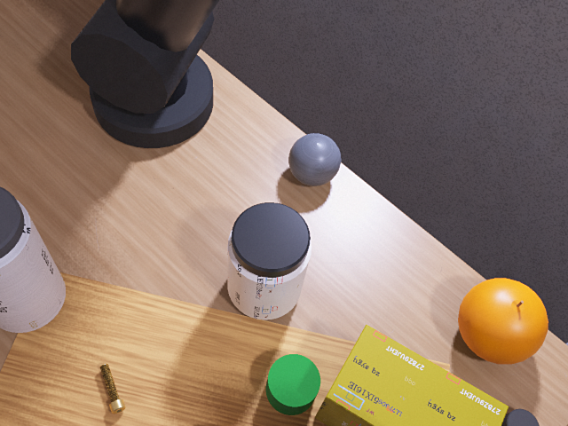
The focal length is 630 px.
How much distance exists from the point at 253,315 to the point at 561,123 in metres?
0.43

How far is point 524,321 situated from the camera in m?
0.56

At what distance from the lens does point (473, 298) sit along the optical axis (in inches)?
23.01

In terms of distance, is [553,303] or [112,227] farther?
[553,303]

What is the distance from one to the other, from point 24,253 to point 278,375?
0.23m

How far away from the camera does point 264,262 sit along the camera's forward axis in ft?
1.72

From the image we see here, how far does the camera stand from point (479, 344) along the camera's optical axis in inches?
22.62

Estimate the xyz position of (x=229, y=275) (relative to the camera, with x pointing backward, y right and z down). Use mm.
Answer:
(-579, -50, 57)

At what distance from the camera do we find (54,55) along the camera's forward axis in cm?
76.4

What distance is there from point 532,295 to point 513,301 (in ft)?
0.07

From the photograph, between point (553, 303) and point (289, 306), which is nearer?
point (289, 306)

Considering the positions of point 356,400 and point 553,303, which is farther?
point 553,303

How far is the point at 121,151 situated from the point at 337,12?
0.38 m

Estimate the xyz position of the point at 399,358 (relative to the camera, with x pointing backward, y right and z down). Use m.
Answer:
(-0.529, 0.097, 0.121)

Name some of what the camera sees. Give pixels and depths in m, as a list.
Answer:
- bolt (112, 390): 0.561 m
- cylinder (293, 384): 0.553 m
- ball (314, 160): 0.655 m

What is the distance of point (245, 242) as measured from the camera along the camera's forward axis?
53.2 cm

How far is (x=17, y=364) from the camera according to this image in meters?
0.57

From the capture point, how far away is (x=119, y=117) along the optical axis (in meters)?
0.68
